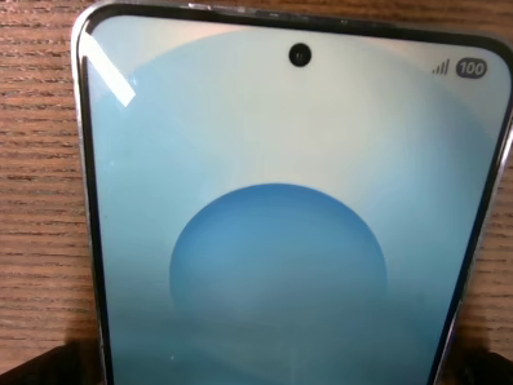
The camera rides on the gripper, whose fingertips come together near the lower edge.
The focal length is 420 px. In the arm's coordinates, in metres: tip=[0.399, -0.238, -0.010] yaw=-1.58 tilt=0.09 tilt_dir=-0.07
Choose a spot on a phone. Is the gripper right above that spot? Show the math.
Phone: pixel (297, 136)
Going straight down, the gripper lands at: (275, 370)
Error right in the picture: about 0.004 m
Error up in the picture: about 0.054 m
Picture right, in the arm's axes = (cos(yaw), sin(yaw)) = (cos(-1.58), sin(-1.58)) = (-0.009, -1.000)
Picture up, in the arm's axes = (-sin(yaw), cos(yaw)) = (1.000, -0.009)
Move = error right * picture right + error up * picture up = 0.004 * (-0.009, -1.000) + 0.054 * (1.000, -0.009) = (0.054, -0.004) m
New position = tip + move = (0.399, -0.238) + (0.054, -0.004) = (0.453, -0.242) m
Length of the move = sqrt(0.054^2 + (-0.004)^2) = 0.054 m
Lined up (within 0.02 m)? 0.054 >= 0.02, so no
